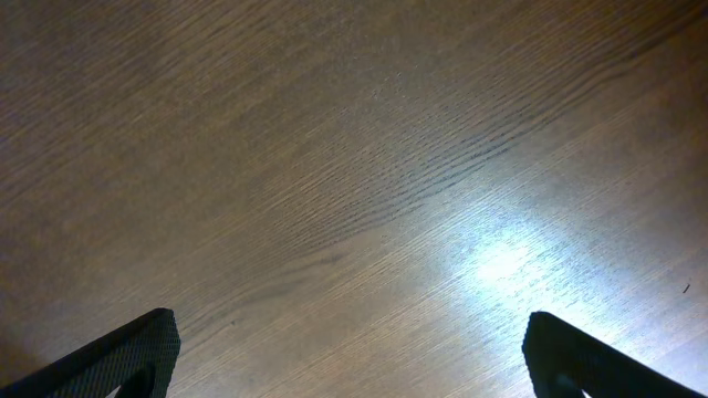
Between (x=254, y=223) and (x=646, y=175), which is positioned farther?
(x=646, y=175)

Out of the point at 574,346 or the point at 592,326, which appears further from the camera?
the point at 592,326

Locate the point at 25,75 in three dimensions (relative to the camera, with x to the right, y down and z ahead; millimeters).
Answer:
(-212, -80, 232)

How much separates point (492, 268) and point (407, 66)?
18.5 cm

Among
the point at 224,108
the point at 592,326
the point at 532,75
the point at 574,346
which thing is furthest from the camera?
the point at 592,326

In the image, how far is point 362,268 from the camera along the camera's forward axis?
0.976ft

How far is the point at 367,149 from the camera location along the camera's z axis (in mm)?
273

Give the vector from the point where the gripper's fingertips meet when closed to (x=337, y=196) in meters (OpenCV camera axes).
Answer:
(-0.010, -0.036, 0.184)

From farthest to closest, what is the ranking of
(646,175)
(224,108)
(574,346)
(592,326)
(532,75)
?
(592,326) > (646,175) > (532,75) > (224,108) > (574,346)

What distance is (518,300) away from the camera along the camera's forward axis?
326 millimetres

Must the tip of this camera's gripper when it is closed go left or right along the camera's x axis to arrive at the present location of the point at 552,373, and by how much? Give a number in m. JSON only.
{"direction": "right", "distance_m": 0.047}

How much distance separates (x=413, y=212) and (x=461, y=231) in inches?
1.84

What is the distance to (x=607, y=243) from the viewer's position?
32.2 centimetres

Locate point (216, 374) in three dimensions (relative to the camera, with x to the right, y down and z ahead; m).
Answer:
(-0.116, 0.152, 0.306)

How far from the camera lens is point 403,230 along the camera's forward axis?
0.29 metres

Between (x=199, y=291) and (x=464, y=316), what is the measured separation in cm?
22.8

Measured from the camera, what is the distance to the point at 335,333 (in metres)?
0.31

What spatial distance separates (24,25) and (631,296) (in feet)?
1.74

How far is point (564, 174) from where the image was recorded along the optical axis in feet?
0.98

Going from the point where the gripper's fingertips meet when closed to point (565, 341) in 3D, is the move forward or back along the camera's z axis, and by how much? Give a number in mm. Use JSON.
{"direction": "back", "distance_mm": 17}

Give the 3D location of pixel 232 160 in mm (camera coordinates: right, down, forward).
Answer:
(-86, -27, 262)

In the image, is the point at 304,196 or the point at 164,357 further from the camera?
the point at 304,196

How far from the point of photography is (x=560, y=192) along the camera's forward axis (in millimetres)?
303

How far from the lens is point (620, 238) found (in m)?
0.32

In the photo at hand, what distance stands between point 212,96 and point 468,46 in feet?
0.61

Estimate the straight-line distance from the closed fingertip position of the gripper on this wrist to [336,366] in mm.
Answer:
254

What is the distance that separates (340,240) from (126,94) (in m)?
0.18
